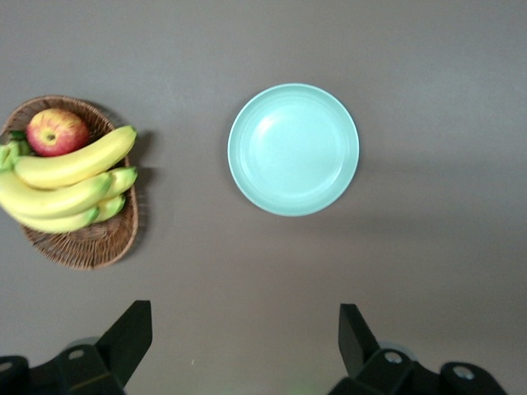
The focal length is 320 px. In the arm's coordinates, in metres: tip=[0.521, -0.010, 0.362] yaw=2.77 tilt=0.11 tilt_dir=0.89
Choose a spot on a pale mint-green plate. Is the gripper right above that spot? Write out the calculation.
Pale mint-green plate: pixel (293, 148)
Spot straight below the gripper: (267, 196)
Error right in the image ≈ 0.043 m
Error up in the image ≈ 0.076 m
Image right, in the arm's axes = (cos(yaw), sin(yaw)) = (cos(2.77), sin(2.77)) = (-0.932, 0.363)
Image up, in the arm's axes = (-sin(yaw), cos(yaw)) = (-0.363, -0.932)
Move = error right × image right + error up × image up = 0.043 × (-0.932, 0.363) + 0.076 × (-0.363, -0.932) = (-0.068, -0.055) m
New position = tip + move = (0.521, -0.010) + (-0.068, -0.055) = (0.453, -0.065) m
Distance to move = √((-0.068)² + (-0.055)²) = 0.087 m
Lined up (within 0.02 m)? 0.087 ≥ 0.02, so no
